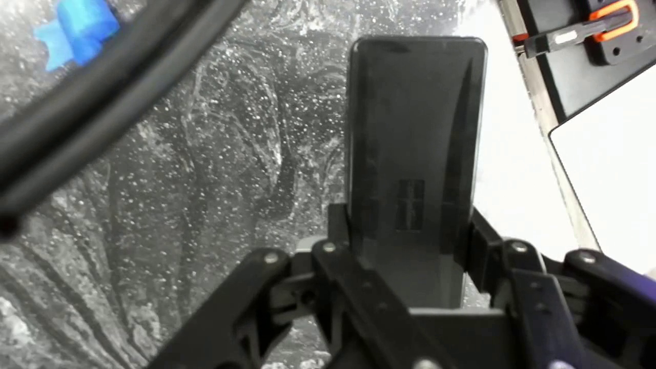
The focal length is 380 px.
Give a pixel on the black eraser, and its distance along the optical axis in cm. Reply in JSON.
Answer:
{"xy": [415, 128], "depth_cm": 15.8}

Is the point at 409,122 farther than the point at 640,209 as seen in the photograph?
No

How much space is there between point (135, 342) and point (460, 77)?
295mm

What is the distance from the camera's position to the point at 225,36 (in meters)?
0.255

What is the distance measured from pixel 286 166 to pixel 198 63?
0.303 ft

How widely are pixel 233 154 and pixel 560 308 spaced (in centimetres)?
22.7

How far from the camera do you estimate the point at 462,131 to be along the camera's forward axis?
0.518ft

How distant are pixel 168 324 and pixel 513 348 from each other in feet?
0.899

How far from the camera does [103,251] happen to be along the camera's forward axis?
273 millimetres

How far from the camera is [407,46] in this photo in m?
0.151

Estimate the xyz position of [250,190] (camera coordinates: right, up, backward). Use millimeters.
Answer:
(-59, -4, -278)

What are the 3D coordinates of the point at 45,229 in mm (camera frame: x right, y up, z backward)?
(-200, -31, -264)

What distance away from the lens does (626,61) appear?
366 mm

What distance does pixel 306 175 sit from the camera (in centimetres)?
28.1

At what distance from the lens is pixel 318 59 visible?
266mm

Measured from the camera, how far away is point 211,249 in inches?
11.14

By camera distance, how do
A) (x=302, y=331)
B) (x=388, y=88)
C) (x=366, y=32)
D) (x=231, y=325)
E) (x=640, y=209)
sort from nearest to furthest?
1. (x=231, y=325)
2. (x=388, y=88)
3. (x=366, y=32)
4. (x=302, y=331)
5. (x=640, y=209)

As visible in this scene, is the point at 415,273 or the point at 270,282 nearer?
the point at 270,282
